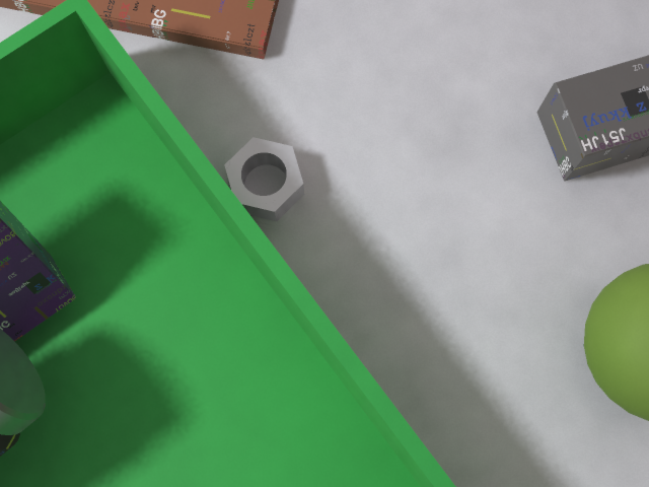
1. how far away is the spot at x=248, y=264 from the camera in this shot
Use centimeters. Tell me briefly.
49.1 cm, roughly.
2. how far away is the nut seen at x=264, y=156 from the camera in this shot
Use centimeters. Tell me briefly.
49.4 cm, roughly.
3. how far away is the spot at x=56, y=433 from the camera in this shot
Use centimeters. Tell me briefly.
46.9 cm, roughly.
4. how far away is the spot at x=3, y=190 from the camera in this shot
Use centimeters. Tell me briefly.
50.2 cm, roughly.
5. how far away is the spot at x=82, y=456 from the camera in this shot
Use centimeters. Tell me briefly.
46.6 cm, roughly.
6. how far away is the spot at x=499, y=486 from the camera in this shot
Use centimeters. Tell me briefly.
46.4 cm, roughly.
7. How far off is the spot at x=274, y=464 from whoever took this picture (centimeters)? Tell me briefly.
Around 46.5 cm.
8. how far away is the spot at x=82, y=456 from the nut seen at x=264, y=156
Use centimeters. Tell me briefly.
approx 18.6 cm
